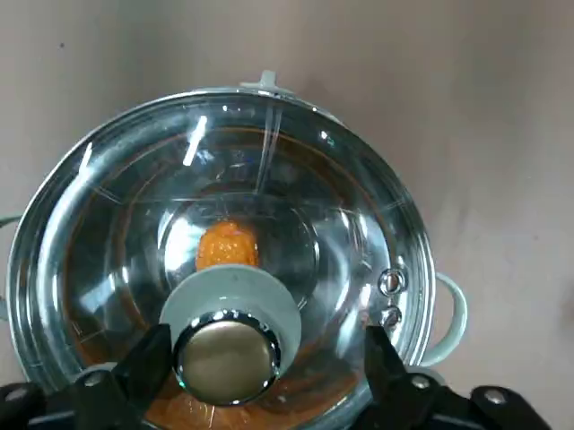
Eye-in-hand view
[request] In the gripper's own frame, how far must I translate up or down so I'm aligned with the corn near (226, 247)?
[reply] up 0.9 inches
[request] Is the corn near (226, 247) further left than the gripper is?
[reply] yep
